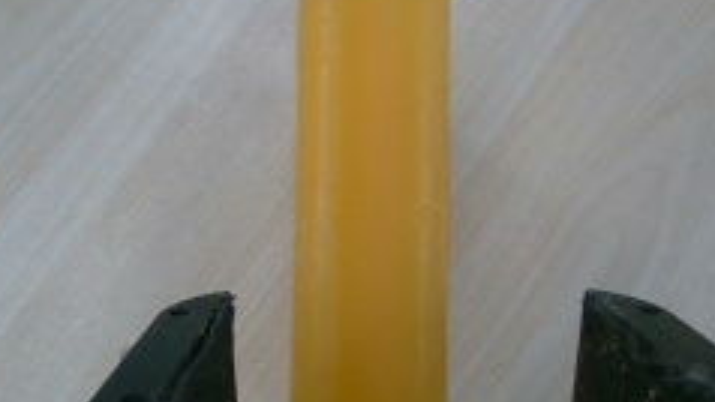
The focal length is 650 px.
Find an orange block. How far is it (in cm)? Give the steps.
Location: (371, 232)
Edges: (295, 232), (448, 235)
Apparent span = sqrt((448 - 295)**2 + (235 - 232)**2) = 153 px
Actual span ~ 2.9 cm
Depth = focal length * actual span / apparent span = 650 * 2.9 / 153 = 12.3 cm
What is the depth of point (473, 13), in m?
0.201
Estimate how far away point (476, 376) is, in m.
0.193
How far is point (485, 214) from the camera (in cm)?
19.7
